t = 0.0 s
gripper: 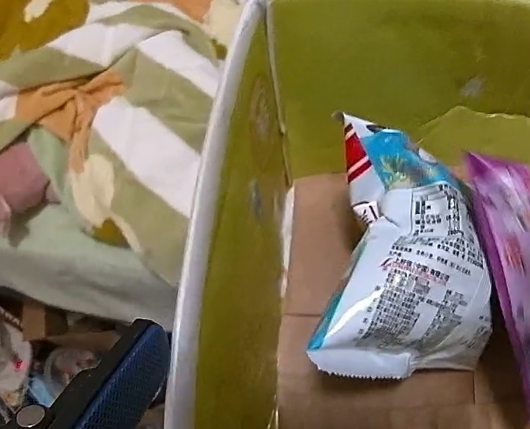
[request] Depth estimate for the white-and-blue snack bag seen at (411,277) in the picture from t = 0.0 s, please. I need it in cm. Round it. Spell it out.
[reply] sixteen centimetres
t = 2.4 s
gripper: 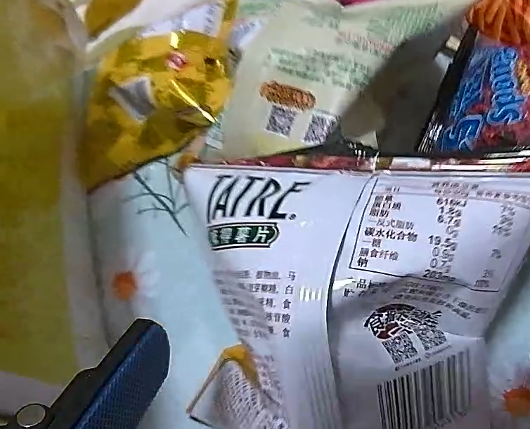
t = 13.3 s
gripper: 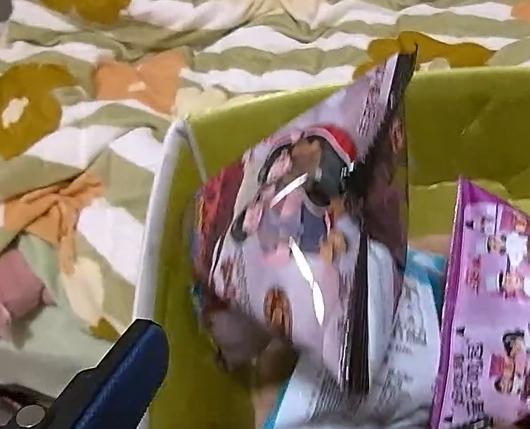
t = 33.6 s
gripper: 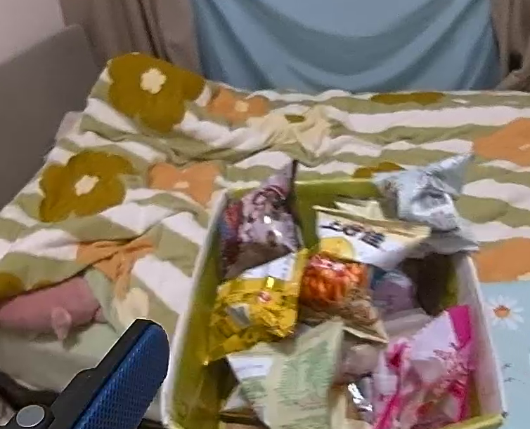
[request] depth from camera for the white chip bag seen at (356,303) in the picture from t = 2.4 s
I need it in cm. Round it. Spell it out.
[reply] ten centimetres
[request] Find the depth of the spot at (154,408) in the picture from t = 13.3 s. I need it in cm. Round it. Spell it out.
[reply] fourteen centimetres
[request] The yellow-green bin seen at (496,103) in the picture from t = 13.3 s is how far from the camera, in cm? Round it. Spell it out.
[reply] twenty-one centimetres
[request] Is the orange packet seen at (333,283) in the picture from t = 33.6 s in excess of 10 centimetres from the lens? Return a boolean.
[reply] true
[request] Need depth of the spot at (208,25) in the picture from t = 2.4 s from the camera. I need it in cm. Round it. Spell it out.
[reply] twenty centimetres
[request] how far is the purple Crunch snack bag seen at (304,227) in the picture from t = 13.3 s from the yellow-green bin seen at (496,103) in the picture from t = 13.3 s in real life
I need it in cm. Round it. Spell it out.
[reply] sixteen centimetres
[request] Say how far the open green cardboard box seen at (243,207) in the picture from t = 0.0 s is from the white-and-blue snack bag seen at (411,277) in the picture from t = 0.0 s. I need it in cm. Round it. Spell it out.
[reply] seven centimetres
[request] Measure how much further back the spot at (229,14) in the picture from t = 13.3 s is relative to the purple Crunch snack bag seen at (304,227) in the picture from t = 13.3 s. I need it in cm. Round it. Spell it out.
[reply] seventy centimetres
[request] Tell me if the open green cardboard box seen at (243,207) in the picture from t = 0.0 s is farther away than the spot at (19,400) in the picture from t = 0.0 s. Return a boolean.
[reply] false
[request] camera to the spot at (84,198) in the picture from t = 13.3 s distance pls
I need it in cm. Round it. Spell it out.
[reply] sixty-one centimetres
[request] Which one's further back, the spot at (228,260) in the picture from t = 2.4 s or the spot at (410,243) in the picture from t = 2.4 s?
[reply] the spot at (228,260) in the picture from t = 2.4 s
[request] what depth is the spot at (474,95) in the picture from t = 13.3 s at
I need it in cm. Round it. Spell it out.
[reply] twenty-one centimetres
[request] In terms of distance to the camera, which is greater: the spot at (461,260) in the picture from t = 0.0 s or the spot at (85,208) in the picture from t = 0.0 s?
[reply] the spot at (85,208) in the picture from t = 0.0 s
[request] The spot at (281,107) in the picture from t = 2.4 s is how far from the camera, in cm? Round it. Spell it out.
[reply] fourteen centimetres
